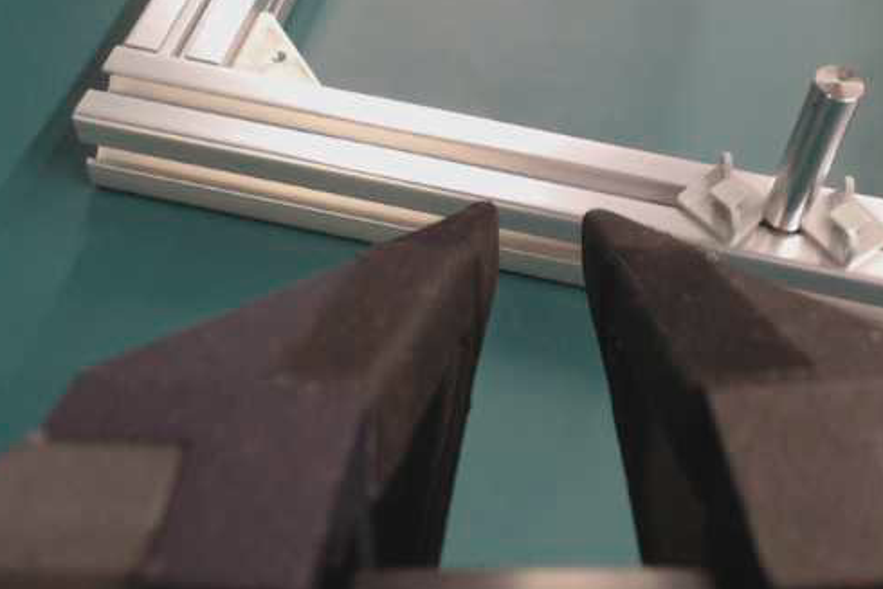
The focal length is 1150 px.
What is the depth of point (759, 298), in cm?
10.0
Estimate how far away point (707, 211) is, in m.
0.308
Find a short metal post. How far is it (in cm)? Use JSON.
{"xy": [838, 89], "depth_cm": 26.9}
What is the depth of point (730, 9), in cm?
40.8
